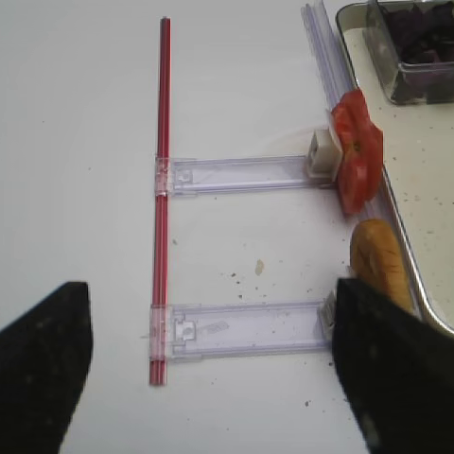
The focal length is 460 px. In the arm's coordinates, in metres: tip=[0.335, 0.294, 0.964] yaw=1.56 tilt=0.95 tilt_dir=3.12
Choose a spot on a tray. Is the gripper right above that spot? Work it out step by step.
Tray: pixel (437, 246)
Going straight down, the gripper lands at: (206, 428)
Offset right in the image ≈ 0.179 m
Offset up in the image ≈ 0.126 m
Image right, in the arm's axes = (cos(yaw), sin(yaw)) = (cos(1.56), sin(1.56)) = (0.011, 1.000)
Image up, in the arm's axes = (-sin(yaw), cos(yaw)) = (-1.000, 0.011)
Move = offset right × image right + offset up × image up = 0.179 × (0.011, 1.000) + 0.126 × (-1.000, 0.011) = (-0.124, 0.180) m
Target = tip + move = (0.335, 0.294) + (-0.124, 0.180) = (0.211, 0.474) m
Length of the move = √((-0.124)² + 0.180²) = 0.219 m
Lined up (within 0.02 m)? 0.219 ≥ 0.02, so no
